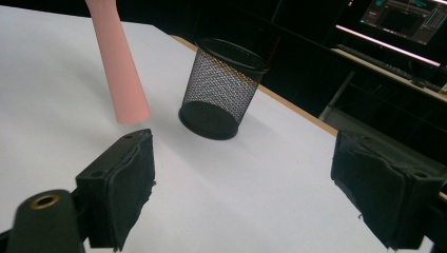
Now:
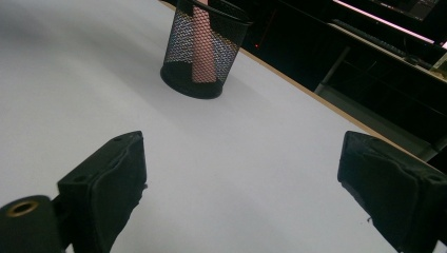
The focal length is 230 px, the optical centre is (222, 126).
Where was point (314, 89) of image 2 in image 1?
[320, 113]
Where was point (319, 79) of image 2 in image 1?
[326, 103]
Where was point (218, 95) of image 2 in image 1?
[234, 135]
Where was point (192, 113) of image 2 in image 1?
[210, 155]
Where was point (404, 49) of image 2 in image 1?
[410, 71]
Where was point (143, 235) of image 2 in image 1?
out of view
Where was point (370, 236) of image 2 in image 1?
out of view
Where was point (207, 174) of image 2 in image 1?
[228, 222]
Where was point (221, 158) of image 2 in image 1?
[241, 204]
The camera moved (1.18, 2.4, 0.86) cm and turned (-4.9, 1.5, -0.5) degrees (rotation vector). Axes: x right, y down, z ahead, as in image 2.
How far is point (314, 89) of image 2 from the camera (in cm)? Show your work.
Same point in image 1: (320, 113)
Lens distortion: small
With the camera's turn undone = (320, 113) rotated by (4.9, -1.5, 0.5) degrees = (314, 94)
Shift in y = 94 - 89 = 5 px, too small to triangulate
Estimated depth ≈ 163.3 cm
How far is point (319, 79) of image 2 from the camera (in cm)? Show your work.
Same point in image 1: (326, 103)
Lens distortion: small
With the camera's turn undone = (326, 103) rotated by (4.9, -1.5, 0.5) degrees = (320, 84)
Shift in y = 84 - 79 = 5 px, too small to triangulate
Estimated depth ≈ 159.4 cm
